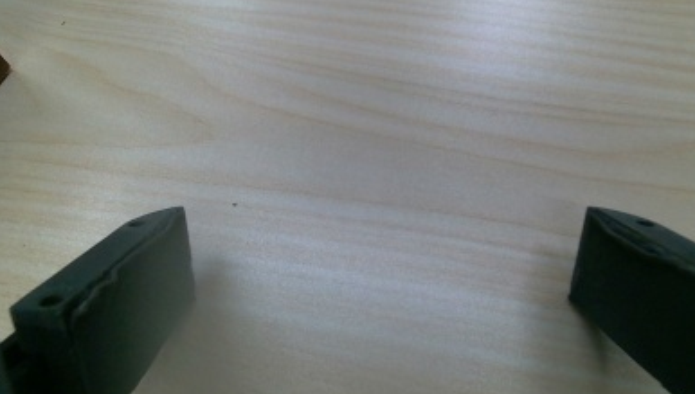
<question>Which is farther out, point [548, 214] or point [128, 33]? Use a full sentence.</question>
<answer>Of point [548, 214] and point [128, 33], the one with the larger depth is point [128, 33].</answer>
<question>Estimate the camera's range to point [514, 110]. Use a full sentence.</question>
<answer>The distance between the camera and point [514, 110] comes out to 12.4 centimeters.</answer>
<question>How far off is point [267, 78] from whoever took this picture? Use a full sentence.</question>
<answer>Relative to the camera, point [267, 78] sits at a depth of 12.9 centimeters.</answer>
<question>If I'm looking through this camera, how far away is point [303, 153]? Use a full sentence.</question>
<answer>From the lens, point [303, 153] is about 11.6 centimeters away.</answer>
